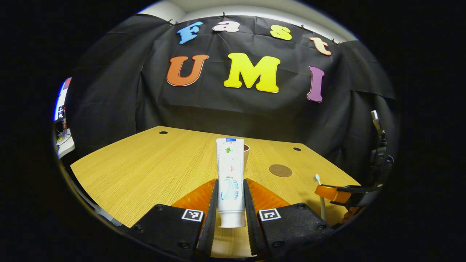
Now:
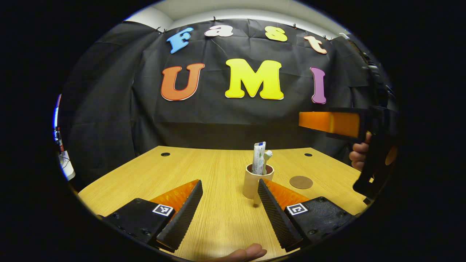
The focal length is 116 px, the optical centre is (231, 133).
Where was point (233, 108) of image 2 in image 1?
[229, 97]
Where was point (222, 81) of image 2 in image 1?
[223, 72]
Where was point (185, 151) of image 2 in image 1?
[181, 132]
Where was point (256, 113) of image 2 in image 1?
[250, 103]
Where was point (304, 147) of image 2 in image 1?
[295, 141]
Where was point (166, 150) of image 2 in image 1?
[165, 129]
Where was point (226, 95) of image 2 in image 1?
[225, 84]
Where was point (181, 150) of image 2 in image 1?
[178, 130]
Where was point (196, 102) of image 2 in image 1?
[197, 89]
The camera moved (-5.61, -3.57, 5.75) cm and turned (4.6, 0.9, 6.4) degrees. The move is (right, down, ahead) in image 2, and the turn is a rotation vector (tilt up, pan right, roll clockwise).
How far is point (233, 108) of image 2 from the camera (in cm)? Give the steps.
Same point in image 1: (229, 97)
Lens distortion: too large to triangulate
Depth by eye ≈ 62.8 cm
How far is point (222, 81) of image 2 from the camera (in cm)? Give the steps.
Same point in image 1: (223, 72)
Lens distortion: too large to triangulate
Depth by eye ≈ 60.8 cm
